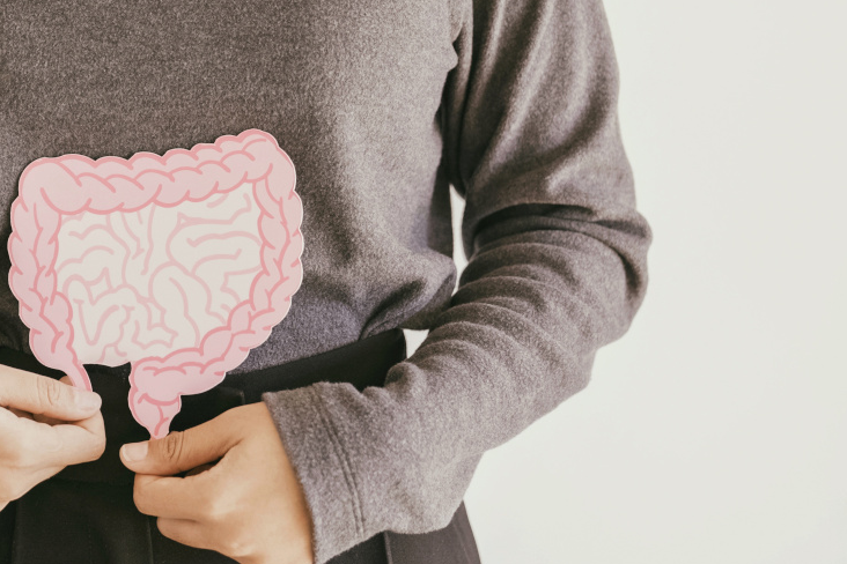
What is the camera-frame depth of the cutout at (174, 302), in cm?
104.0
